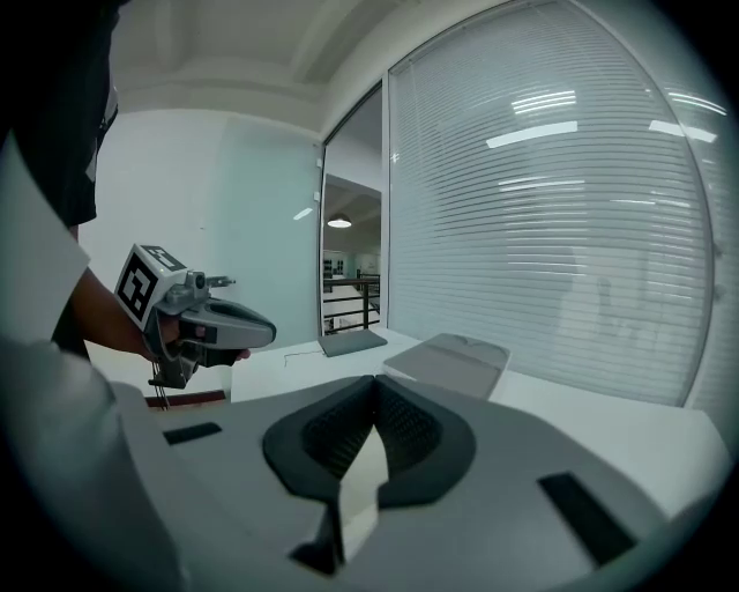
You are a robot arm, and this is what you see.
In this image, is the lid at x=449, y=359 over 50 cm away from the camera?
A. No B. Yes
A. No
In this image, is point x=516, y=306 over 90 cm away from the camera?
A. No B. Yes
A. No
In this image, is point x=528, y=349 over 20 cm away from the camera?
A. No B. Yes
B. Yes
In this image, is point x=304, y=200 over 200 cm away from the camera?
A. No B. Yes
A. No
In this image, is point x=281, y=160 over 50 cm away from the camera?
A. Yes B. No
A. Yes
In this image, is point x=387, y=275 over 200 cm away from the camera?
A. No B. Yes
A. No
